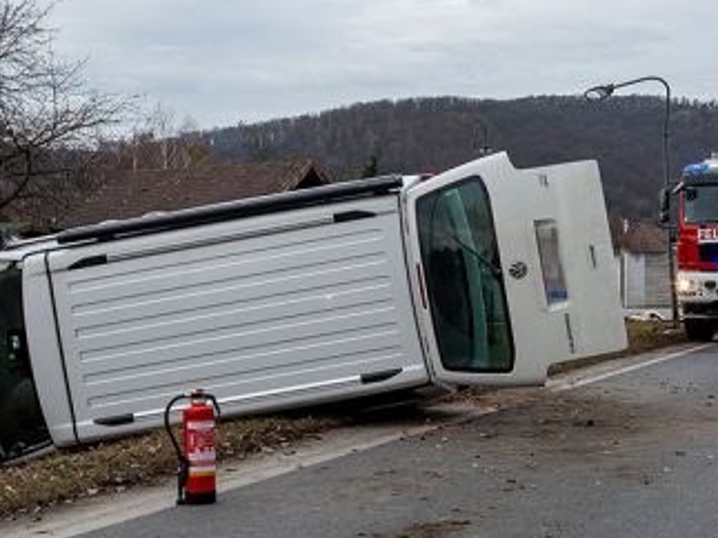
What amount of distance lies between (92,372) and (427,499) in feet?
14.5

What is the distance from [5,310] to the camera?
444 inches

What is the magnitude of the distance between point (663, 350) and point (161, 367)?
11559 mm

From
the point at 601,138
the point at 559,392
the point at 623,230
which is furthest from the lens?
the point at 623,230

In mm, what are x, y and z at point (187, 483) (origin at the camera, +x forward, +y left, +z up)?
(7701, 1060, -1335)

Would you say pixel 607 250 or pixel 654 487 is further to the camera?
pixel 607 250

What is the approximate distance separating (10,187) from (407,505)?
78.4 ft

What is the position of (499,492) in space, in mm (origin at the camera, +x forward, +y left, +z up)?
(7663, -882, -1409)

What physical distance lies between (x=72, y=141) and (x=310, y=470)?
21511mm

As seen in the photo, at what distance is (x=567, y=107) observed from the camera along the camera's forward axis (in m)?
59.3

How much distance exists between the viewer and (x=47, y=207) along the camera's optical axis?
30.5 meters

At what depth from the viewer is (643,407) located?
11861 mm

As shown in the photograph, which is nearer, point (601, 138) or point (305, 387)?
point (305, 387)

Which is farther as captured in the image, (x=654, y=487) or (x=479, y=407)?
(x=479, y=407)

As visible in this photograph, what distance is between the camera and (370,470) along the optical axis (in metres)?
8.68

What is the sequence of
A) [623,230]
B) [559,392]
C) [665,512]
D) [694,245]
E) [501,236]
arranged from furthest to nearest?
1. [623,230]
2. [694,245]
3. [559,392]
4. [501,236]
5. [665,512]

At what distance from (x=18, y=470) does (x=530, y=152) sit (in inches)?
1863

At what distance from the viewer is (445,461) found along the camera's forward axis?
897 centimetres

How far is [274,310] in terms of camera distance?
1075 centimetres

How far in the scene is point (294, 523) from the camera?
6975mm

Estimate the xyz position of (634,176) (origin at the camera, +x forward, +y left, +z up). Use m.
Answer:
(61.28, -13.95, 4.68)

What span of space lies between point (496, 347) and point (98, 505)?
3991 millimetres

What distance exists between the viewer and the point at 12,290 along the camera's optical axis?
1131 cm
